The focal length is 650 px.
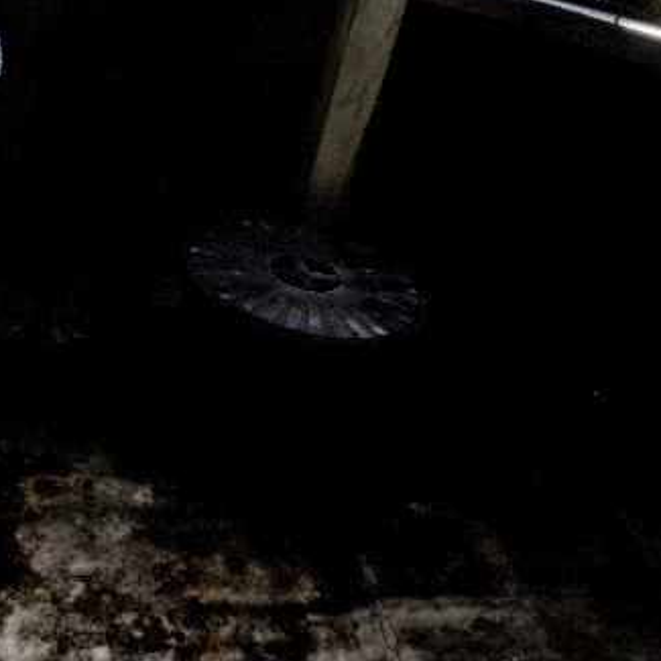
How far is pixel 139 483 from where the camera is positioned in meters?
5.38

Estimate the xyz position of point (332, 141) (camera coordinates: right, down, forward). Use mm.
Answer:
(-25, -1788, 6242)

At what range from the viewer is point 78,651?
405 cm

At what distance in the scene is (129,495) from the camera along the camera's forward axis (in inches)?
206

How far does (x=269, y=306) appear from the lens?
4.95 m

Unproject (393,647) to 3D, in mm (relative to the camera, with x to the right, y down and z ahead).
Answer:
(428, 2333, 4836)

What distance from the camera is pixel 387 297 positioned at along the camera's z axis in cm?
561

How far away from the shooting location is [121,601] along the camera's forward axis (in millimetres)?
4442

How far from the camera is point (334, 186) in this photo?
6507 millimetres

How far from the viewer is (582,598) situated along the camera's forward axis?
582cm

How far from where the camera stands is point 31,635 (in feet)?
13.2

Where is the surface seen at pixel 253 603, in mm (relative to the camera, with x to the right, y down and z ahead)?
(-601, 2028, 4769)
